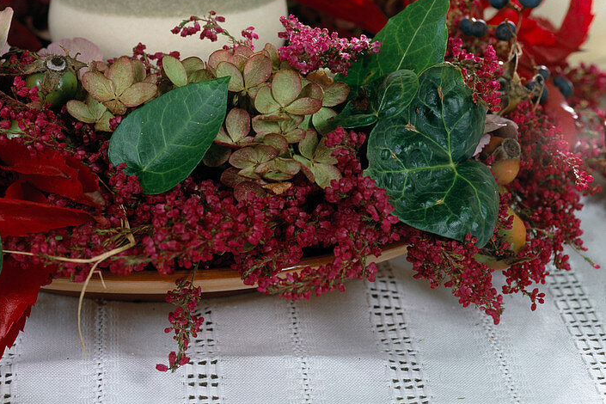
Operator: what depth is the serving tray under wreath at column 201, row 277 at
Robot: ~23.4 in
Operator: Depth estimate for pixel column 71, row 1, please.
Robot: ~26.6 in
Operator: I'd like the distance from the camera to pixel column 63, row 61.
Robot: ~24.8 in
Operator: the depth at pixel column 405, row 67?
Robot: ~24.3 in
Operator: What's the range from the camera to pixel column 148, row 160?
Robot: ~23.3 in
